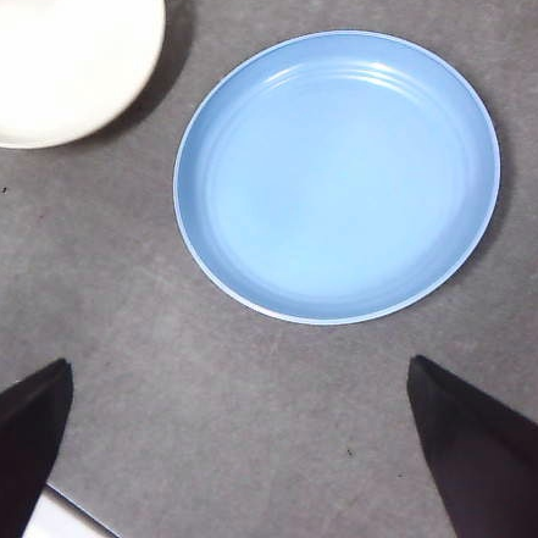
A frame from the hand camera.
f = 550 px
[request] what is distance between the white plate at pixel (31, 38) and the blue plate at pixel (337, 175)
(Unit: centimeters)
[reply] Close to 28.1 cm.
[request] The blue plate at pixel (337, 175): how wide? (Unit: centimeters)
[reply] Just about 19.9 cm.
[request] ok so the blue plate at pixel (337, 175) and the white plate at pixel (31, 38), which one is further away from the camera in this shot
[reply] The white plate, by depth.
